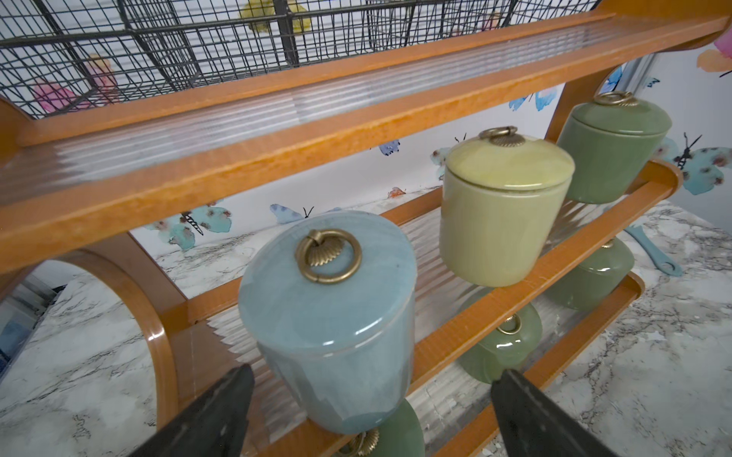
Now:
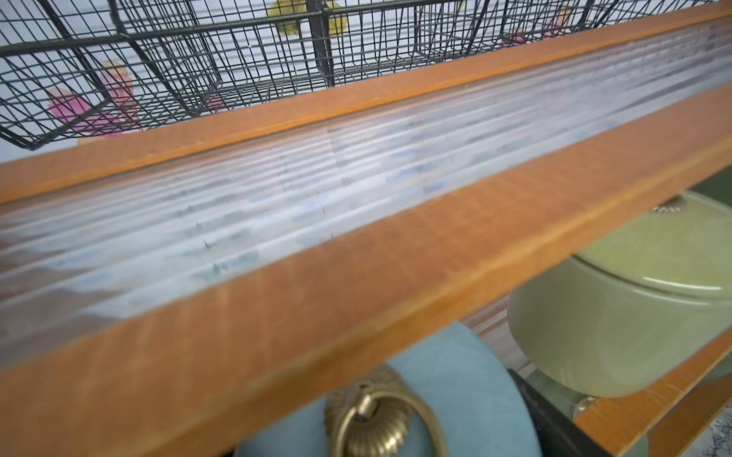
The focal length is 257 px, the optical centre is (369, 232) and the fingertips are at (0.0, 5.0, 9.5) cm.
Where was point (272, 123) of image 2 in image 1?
[254, 89]
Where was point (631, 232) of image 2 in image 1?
[485, 156]
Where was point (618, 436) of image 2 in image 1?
[503, 307]
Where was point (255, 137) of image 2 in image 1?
[243, 98]
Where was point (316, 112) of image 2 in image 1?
[284, 83]
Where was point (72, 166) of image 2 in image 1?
[111, 115]
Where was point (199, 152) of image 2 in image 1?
[204, 107]
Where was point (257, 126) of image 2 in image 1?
[244, 90]
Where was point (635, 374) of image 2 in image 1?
[509, 263]
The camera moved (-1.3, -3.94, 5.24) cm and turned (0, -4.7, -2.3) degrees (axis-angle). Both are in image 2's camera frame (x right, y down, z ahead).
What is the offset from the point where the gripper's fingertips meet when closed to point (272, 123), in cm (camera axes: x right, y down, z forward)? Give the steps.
Same point in image 1: (254, 89)
Lens distortion: small, but non-square pixels can throw off triangulation
Estimated depth: about 9.6 cm
Right of the camera: about -3.6 cm
Down from the camera: about -3.8 cm
From the fingertips = (right, down, depth) - fingertips = (-3.6, -3.8, 9.6) - (0.0, 5.0, 9.5) = (-3.6, -8.8, 0.1) cm
Between the fingers? no
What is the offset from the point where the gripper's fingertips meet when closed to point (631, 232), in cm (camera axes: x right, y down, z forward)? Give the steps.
Same point in image 1: (485, 156)
Lens distortion: small
Corrected for the turn = (485, 156) rotated by (0, 4.7, 2.3) degrees = (515, 158)
Parallax in x = 515 - 631 = -116 px
Pixels from centre = 515 - 369 = 146 px
Depth = (focal length * move right - pixels from centre * move ahead) / parallax = (257 * (-1.3) - 146 * 5.24) / (-116) = (-334.1 - 765.04) / (-116) = -1099.14 / (-116) = 9.5 cm
Right of the camera = (x - centre x) * depth / focal length = (631 - 369) * 9.5 / 257 = 9.7 cm
Down from the camera = (y - centre y) * depth / focal length = (232 - 232) * 9.5 / 257 = 0.0 cm
From the fingertips = (right, down, depth) - fingertips = (9.7, 0.0, 9.5) - (0.0, 5.0, 9.5) = (9.7, -5.0, 0.0) cm
Between the fingers? no
